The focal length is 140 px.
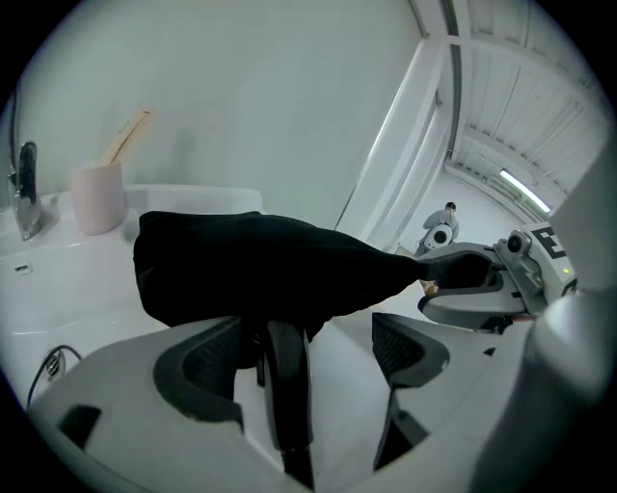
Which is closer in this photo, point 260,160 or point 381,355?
point 381,355

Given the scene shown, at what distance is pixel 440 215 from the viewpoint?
1703 mm

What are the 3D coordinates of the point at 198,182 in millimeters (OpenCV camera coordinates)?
(-303, -173, 326)

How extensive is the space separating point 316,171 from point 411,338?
0.687 m

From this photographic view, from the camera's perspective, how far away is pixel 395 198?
1.740m

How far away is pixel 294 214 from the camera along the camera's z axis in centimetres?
68.7

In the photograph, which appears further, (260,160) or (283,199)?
(283,199)

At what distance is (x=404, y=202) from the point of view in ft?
5.628

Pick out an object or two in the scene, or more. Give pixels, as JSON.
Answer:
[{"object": "bag", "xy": [255, 270]}]

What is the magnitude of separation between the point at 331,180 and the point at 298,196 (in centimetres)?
22.5

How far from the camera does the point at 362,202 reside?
1.020 metres

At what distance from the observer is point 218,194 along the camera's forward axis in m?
0.293

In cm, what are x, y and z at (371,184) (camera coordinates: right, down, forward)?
(44.9, -43.4, 94.6)

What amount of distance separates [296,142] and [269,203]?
0.833 ft

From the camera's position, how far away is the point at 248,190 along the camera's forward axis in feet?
1.155

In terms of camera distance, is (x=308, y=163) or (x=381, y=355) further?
(x=308, y=163)

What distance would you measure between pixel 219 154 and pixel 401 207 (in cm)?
209.5

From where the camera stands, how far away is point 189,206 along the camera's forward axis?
24.1 centimetres
